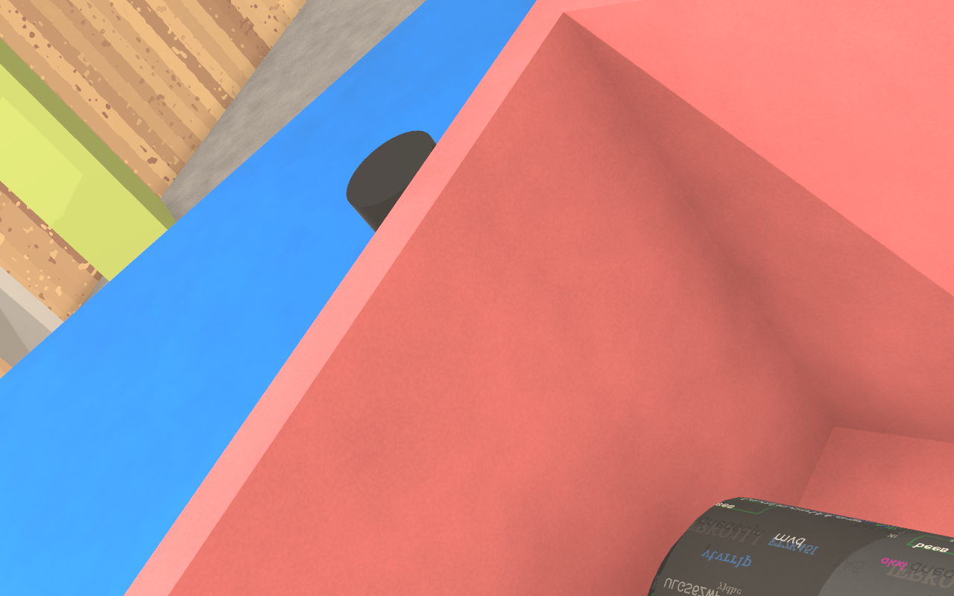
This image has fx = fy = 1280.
| shallower of point column 530, row 289 and point column 217, row 540 | Point column 217, row 540. |
| real distance point column 578, row 495 to point column 43, row 580 | 36.7 centimeters. |
| point column 554, row 409 vs point column 43, row 580 nearer | Point column 554, row 409. |
| point column 478, row 371 distance from viewpoint | 28.4 centimeters. |
| range point column 217, row 540 to point column 530, row 289 | 9.5 centimeters. |
| distance camera to point column 905, row 563 | 27.1 centimeters. |
| point column 578, row 495 camera depth | 31.0 centimeters. |
